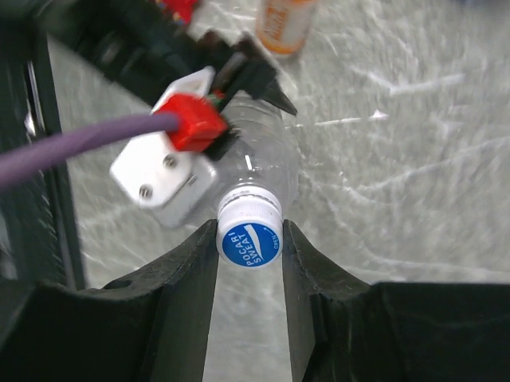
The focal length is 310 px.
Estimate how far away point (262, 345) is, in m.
0.447
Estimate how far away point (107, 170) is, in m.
0.414
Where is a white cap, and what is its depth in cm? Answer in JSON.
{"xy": [250, 219], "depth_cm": 13.0}
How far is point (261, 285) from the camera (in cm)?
43.7
